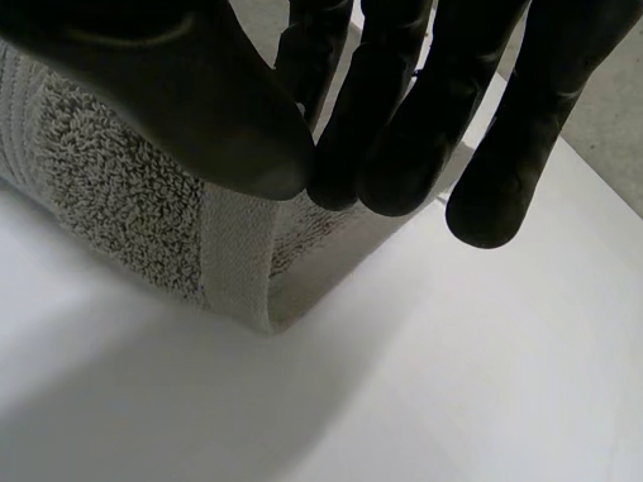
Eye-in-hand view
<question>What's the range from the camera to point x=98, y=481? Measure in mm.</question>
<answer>148 millimeters</answer>
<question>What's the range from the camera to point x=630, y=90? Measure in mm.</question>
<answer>589 millimeters</answer>
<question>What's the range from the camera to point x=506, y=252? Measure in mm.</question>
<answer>360 millimeters</answer>
